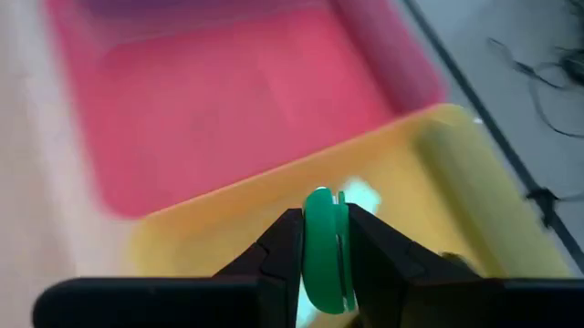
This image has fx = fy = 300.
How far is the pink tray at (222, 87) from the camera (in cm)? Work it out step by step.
Real size: about 28.5 cm
Edges: (77, 112), (398, 16)
Apparent size = sqrt((398 - 77)^2 + (112 - 16)^2) = 335 px
Distance = focal length * real size / apparent size = 300 * 28.5 / 335 = 25.5 cm
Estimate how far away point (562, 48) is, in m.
1.827
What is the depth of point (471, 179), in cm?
24.5
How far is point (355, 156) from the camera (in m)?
0.253
